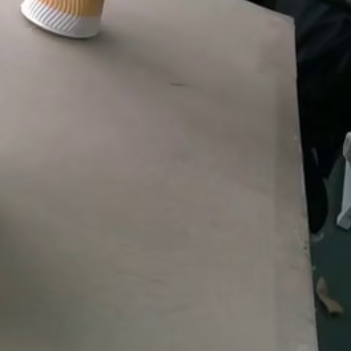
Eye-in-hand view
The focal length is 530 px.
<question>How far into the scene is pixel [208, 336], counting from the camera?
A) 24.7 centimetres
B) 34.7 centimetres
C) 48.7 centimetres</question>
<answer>A) 24.7 centimetres</answer>
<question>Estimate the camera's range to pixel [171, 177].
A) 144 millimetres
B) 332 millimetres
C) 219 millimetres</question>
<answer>B) 332 millimetres</answer>
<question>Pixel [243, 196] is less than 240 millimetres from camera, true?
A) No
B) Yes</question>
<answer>A) No</answer>
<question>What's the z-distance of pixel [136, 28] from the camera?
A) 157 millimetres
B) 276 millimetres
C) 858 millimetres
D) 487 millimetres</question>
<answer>D) 487 millimetres</answer>
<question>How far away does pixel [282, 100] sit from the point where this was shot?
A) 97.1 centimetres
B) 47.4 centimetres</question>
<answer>B) 47.4 centimetres</answer>
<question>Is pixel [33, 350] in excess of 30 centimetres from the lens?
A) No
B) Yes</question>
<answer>A) No</answer>
